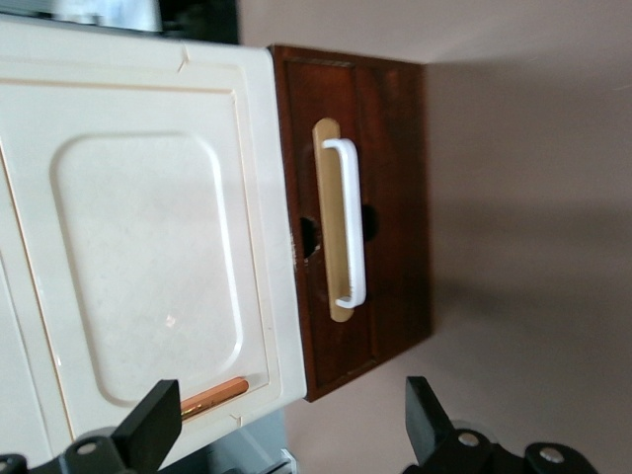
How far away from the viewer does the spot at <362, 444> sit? approx. 70.1 centimetres
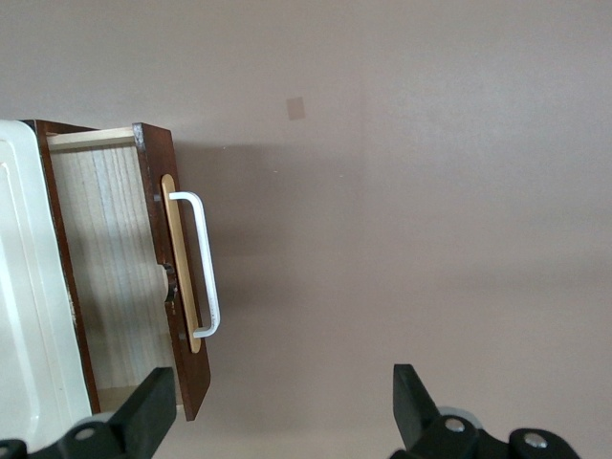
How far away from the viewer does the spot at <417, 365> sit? approx. 59.5 centimetres
